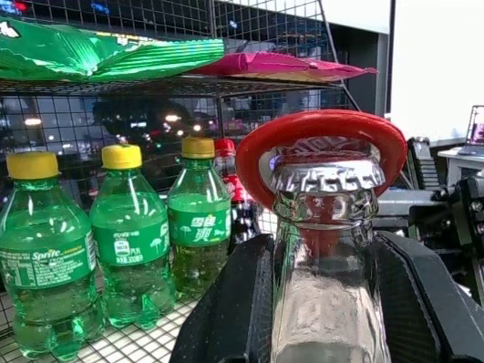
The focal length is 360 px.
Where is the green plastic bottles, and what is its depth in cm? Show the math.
Pixel: (48, 264)
Edges: (33, 152), (61, 359)
Span in the image = sqrt((61 - 33)^2 + (359 - 152)^2) = 209 px
Physical span: about 16.3 cm
Depth = focal length * physical span / span in the image = 360 * 16.3 / 209 = 28.1 cm
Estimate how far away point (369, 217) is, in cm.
9.7
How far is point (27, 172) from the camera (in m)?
0.251
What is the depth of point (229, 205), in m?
0.371
